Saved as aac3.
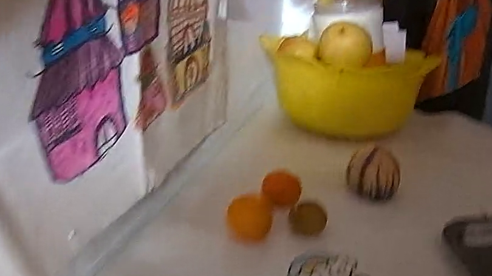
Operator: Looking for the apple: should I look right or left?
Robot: right
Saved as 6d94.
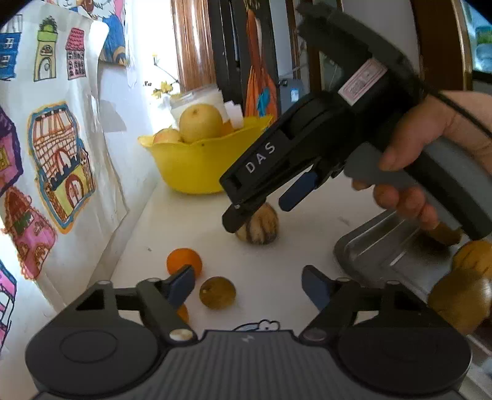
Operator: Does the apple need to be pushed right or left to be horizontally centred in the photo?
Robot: right
